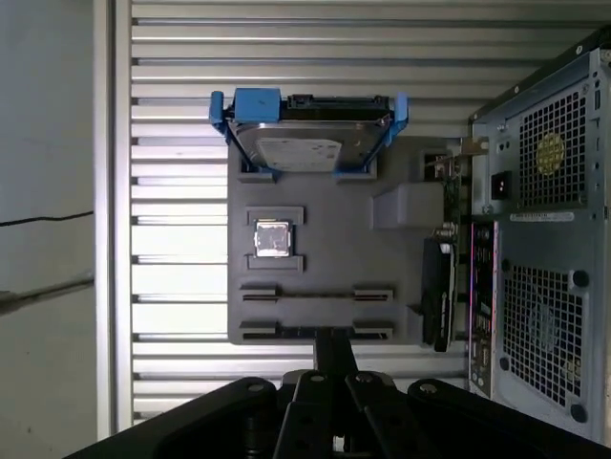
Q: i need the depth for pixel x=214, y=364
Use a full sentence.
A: In camera coordinates, pixel x=214, y=364 has a depth of 37.8 cm.
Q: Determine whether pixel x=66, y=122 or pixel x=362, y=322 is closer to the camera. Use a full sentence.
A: Pixel x=66, y=122 and pixel x=362, y=322 differ in depth, and the closer of them is pixel x=362, y=322.
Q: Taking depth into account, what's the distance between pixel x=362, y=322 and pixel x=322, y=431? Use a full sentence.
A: The vector from pixel x=362, y=322 to pixel x=322, y=431 has a length of 29.4 cm.
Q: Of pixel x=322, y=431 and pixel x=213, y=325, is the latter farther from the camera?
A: yep
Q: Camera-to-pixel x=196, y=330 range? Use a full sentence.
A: Measured from the camera, pixel x=196, y=330 is 37.7 cm away.
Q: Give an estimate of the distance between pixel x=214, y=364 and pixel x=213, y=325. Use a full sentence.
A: As the crow flies, pixel x=214, y=364 to pixel x=213, y=325 is 4.0 cm.
